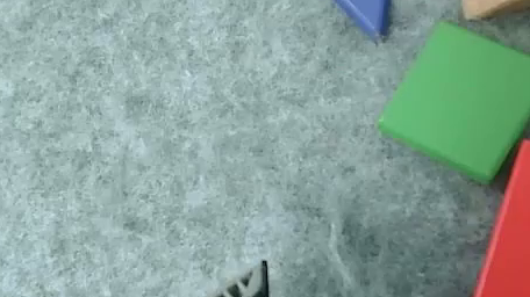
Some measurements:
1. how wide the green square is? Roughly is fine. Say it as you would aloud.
thirty-four millimetres
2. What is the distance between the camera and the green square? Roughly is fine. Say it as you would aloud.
one hundred forty-one millimetres
